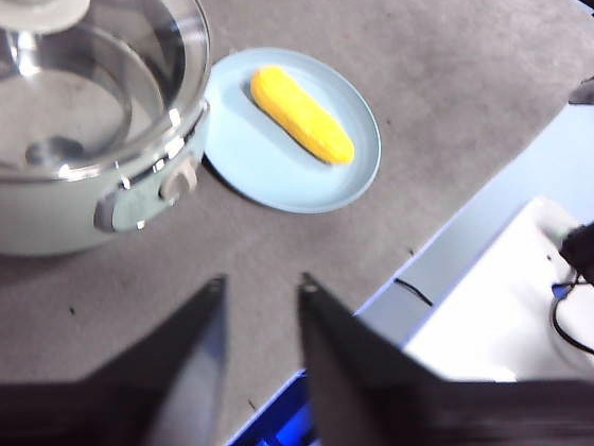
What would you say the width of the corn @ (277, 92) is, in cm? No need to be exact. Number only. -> 4
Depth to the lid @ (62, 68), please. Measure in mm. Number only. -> 415
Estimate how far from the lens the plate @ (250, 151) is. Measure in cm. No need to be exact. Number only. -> 48
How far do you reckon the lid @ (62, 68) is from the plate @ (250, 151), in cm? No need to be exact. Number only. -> 19
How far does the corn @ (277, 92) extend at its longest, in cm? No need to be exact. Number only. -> 13
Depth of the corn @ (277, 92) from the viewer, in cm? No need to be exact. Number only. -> 50
